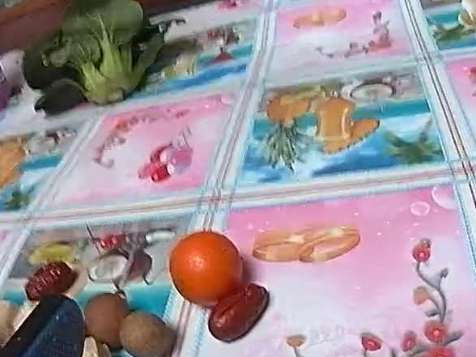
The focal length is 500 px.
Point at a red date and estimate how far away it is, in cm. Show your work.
Position in the image: (238, 312)
Edges: (213, 336), (262, 287)
Span in the image = √((262 − 213)² + (336 − 287)²) = 69 px
Physical span ≈ 3.1 cm
Distance from the camera = focal length × physical span ÷ span in the image = 500 × 3.1 ÷ 69 = 22.5 cm
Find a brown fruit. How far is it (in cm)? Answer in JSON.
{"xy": [143, 334], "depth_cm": 19.6}
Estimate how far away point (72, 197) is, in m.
0.331
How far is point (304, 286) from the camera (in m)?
0.227
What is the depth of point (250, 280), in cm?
23.6
